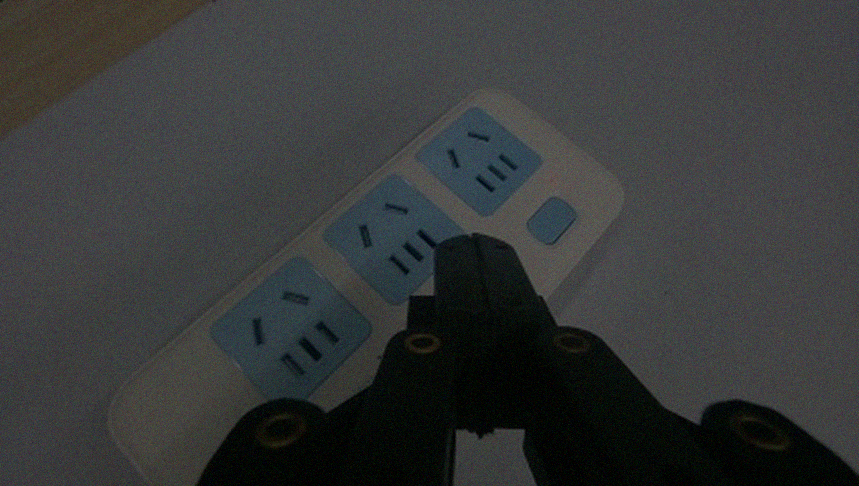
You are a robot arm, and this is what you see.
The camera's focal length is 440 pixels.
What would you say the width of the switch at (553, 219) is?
12 mm
